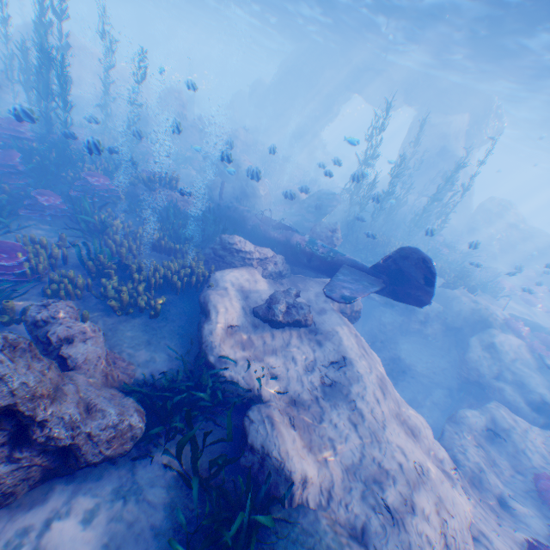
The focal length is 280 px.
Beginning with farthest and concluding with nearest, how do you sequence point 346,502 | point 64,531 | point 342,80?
1. point 342,80
2. point 346,502
3. point 64,531

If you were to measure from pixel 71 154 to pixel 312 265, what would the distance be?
37.4 feet

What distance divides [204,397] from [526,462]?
10.4 m

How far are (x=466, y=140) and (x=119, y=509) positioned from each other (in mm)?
33705

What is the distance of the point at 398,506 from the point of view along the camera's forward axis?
4621 mm

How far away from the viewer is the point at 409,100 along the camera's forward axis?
86.3ft

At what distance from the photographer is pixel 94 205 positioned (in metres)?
10.2

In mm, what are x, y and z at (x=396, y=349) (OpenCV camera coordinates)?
(6999, 4279, 15828)

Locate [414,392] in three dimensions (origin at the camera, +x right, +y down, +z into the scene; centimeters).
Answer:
(793, 667, 1562)

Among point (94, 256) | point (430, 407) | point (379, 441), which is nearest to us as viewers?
point (379, 441)

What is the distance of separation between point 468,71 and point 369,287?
2366 centimetres

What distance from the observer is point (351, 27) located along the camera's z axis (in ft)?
70.4

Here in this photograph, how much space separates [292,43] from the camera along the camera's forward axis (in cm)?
3281

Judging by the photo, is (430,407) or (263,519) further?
(430,407)

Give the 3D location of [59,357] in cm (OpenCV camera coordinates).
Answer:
(-360, 137, 460)

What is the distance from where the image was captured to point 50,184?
33.3 ft

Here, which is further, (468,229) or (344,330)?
(468,229)

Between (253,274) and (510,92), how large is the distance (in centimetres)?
2733

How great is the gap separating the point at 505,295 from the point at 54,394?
80.1ft

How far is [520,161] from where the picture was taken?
178 feet

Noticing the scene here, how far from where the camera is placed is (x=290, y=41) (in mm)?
32469

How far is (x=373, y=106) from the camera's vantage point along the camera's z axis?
105 ft

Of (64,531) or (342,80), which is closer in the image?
(64,531)
